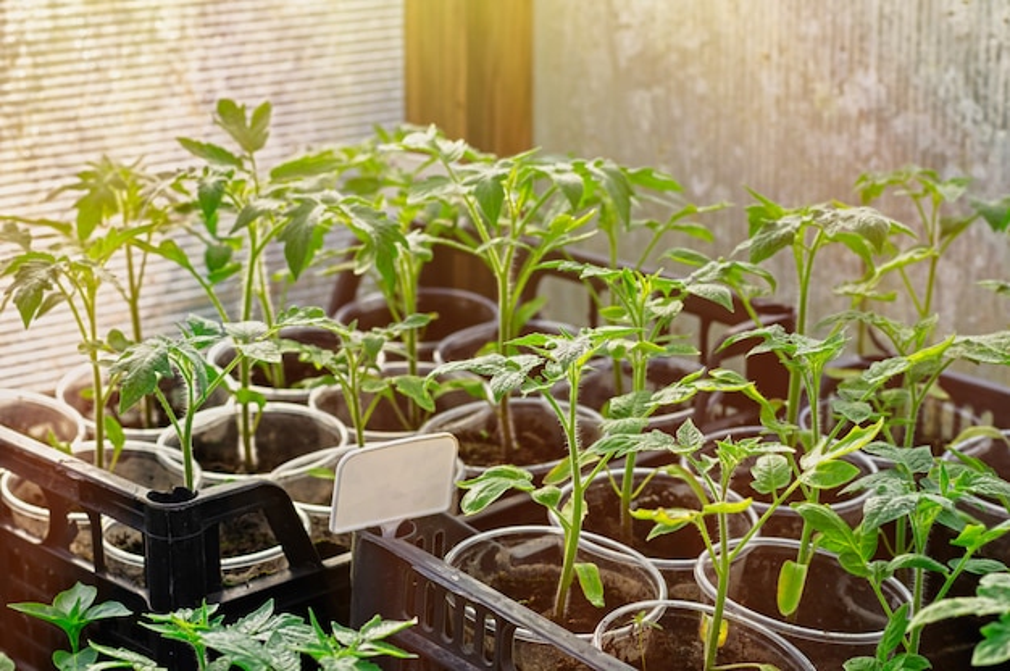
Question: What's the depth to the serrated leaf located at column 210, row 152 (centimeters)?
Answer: It's 122 centimeters away.

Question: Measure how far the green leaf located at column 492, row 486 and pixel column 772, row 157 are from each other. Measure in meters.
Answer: Looks like 0.52 meters.

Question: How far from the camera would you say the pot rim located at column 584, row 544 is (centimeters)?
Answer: 106 centimeters, roughly.

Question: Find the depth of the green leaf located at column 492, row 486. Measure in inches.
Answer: Roughly 40 inches from the viewpoint.

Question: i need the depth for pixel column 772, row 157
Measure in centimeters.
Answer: Around 147 centimeters.

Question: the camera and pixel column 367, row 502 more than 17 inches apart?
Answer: yes

